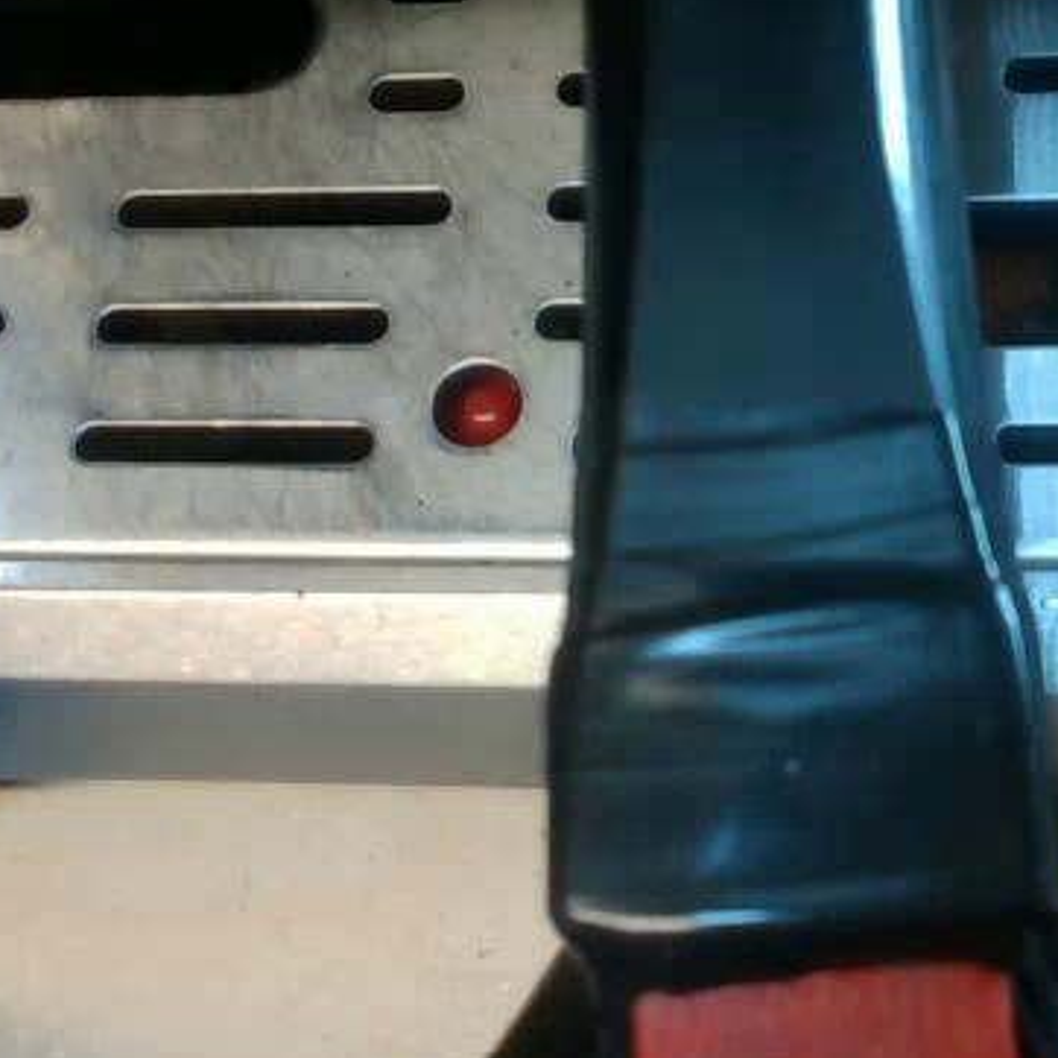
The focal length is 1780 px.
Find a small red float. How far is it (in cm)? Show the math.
Pixel: (477, 407)
Edges: (431, 404), (521, 404)
Span in the image = 521 - 431 = 90 px
Physical span ≈ 1.1 cm
Depth = focal length * physical span / span in the image = 1780 * 1.1 / 90 = 21.8 cm
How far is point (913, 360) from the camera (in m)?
0.094
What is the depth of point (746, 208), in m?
0.096
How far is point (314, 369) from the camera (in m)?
0.215
